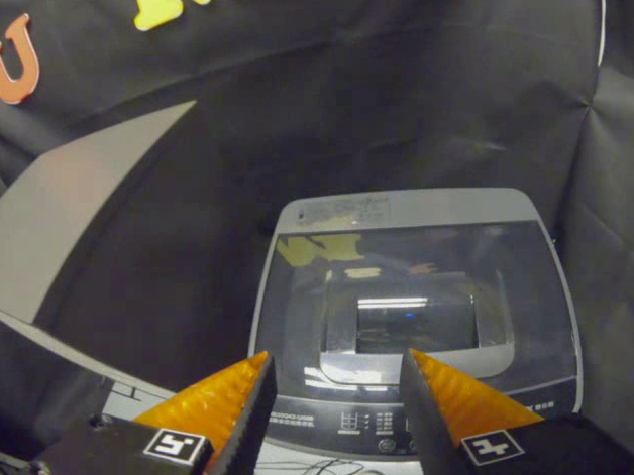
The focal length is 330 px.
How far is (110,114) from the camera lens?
0.653 meters

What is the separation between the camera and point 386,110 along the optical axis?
0.675 meters

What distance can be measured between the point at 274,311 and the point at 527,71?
71.0 centimetres

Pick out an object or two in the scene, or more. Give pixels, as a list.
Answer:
- washing machine (415, 307)

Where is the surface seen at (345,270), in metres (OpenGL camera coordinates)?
(0.036, -0.049, -0.412)

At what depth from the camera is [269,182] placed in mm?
880

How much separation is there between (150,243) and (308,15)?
546 millimetres

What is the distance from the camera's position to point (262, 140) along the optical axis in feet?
2.483

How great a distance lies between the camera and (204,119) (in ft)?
1.168

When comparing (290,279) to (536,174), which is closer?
(290,279)

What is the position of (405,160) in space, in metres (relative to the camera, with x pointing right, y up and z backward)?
(0.226, 0.228, -0.799)

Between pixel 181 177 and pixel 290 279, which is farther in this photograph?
pixel 290 279

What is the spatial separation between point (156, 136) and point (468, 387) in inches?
13.40

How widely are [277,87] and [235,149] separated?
0.741 ft

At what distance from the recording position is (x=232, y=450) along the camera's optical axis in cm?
7.2

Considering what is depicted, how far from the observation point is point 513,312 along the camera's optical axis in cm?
32.9

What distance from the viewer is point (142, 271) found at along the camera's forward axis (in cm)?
25.4

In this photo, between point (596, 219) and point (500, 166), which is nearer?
point (596, 219)
